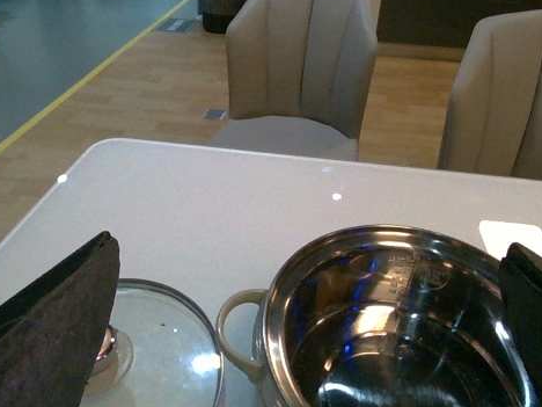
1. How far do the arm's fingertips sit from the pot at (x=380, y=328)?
37.8 cm
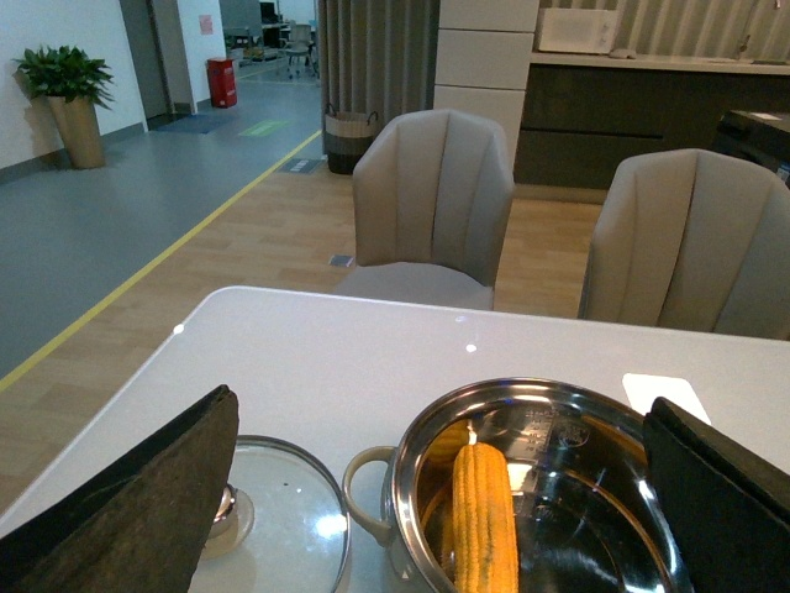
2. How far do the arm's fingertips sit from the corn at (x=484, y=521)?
28.4 cm
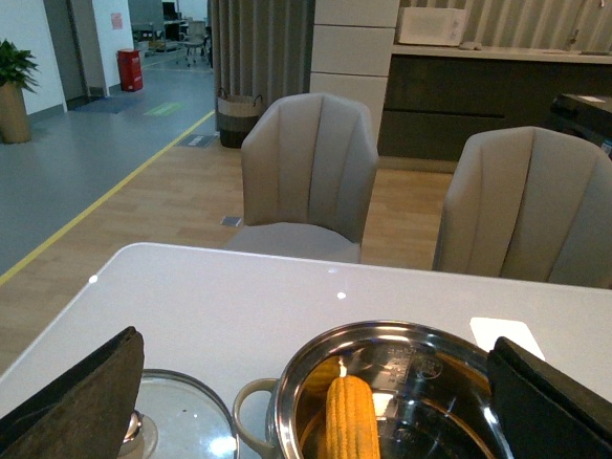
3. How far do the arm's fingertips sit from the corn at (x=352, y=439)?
28.5 cm
